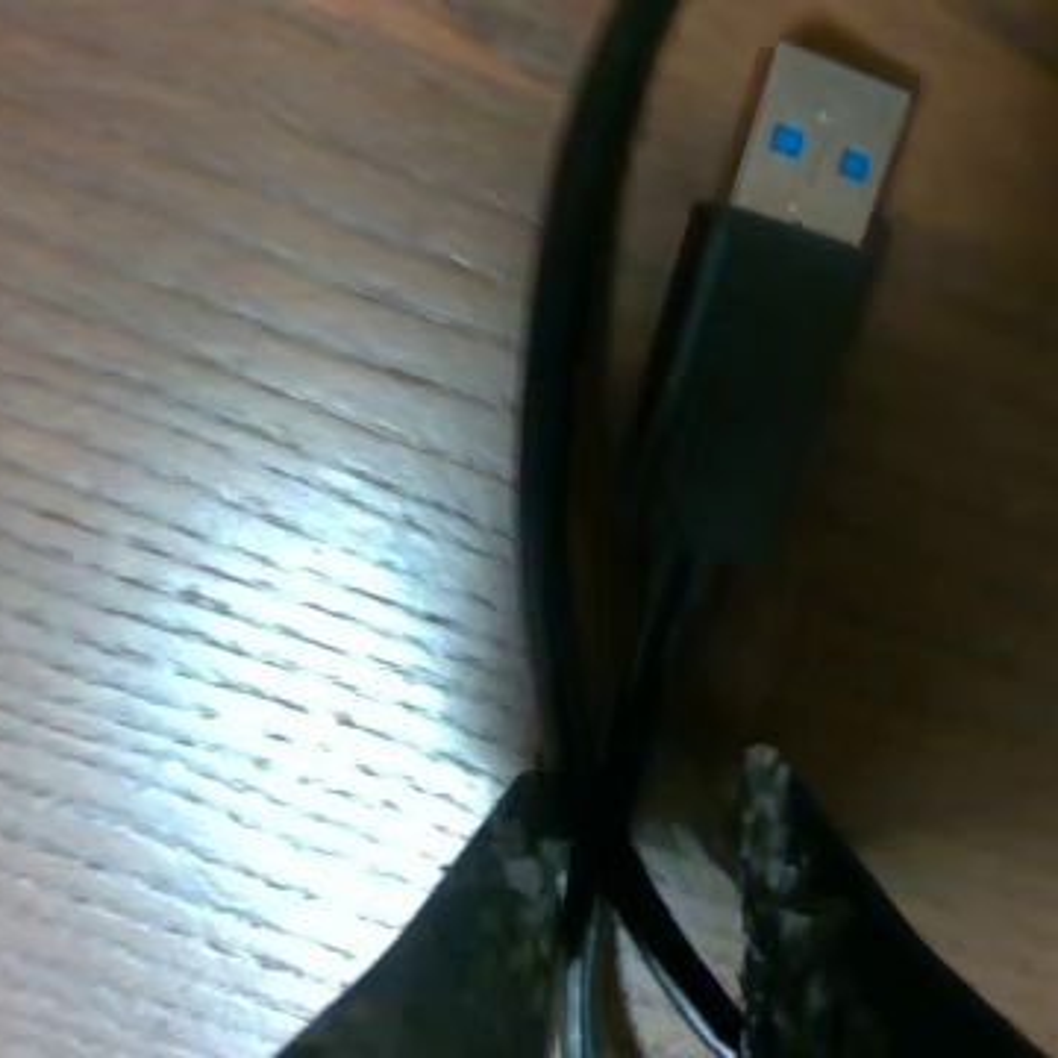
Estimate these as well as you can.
To fit around the silver USB plug, the fingers should spread 0.5 in.
